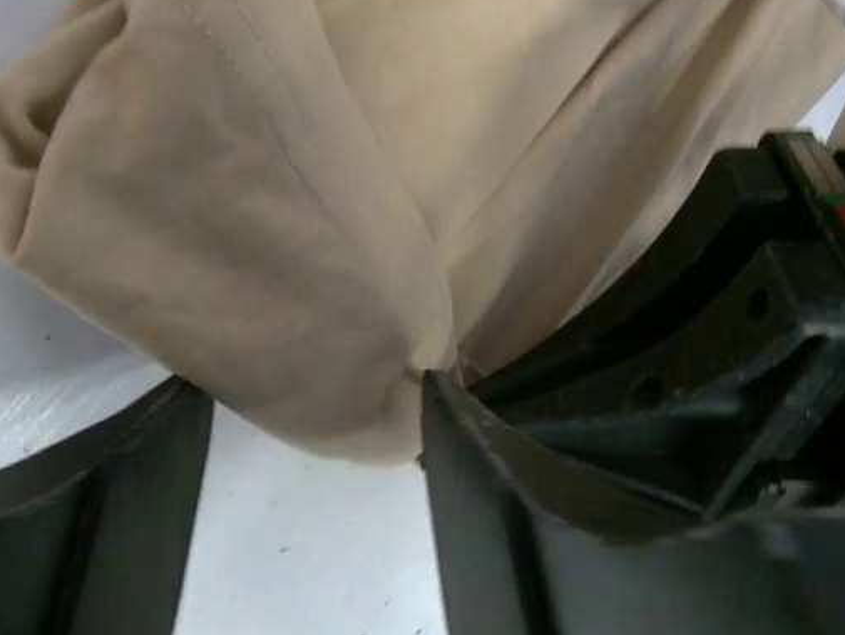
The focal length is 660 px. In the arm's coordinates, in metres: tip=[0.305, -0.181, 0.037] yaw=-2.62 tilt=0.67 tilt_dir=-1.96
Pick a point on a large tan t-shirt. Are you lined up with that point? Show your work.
Large tan t-shirt: at (335, 144)
Spot straight below the gripper: (298, 364)
Offset right in the picture ≈ 0.016 m
Offset up in the picture ≈ 0.048 m
Picture right, in the arm's axes = (cos(yaw), sin(yaw)) = (cos(-2.62), sin(-2.62)) = (-0.867, -0.498)
Picture up, in the arm's axes = (-sin(yaw), cos(yaw)) = (0.498, -0.867)
Move = offset right · picture right + offset up · picture up = 0.016 · (-0.867, -0.498) + 0.048 · (0.498, -0.867) = (0.010, -0.050) m
New position = tip + move = (0.305, -0.181) + (0.010, -0.050) = (0.315, -0.231) m
Length of the move = √(0.010² + (-0.050)²) = 0.051 m
Lined up (within 0.02 m)? 0.051 ≥ 0.02, so no
